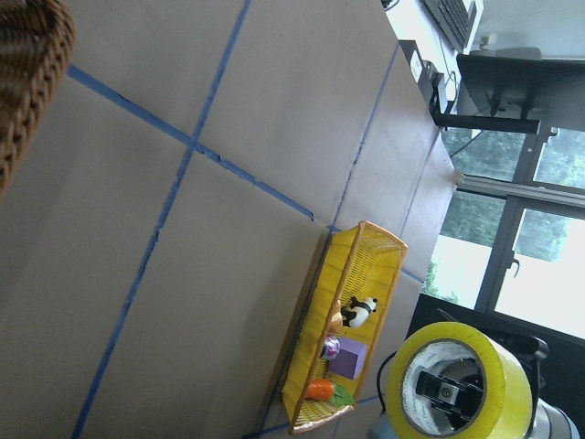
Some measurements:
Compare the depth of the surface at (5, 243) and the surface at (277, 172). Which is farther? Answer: The surface at (277, 172).
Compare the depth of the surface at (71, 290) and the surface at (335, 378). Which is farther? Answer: The surface at (335, 378).
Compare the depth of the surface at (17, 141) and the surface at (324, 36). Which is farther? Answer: The surface at (324, 36).
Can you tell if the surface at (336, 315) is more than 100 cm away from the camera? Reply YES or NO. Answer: NO.
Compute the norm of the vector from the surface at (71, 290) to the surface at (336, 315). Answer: 50.2 cm.
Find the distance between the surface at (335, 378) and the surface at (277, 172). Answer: 52.7 cm.
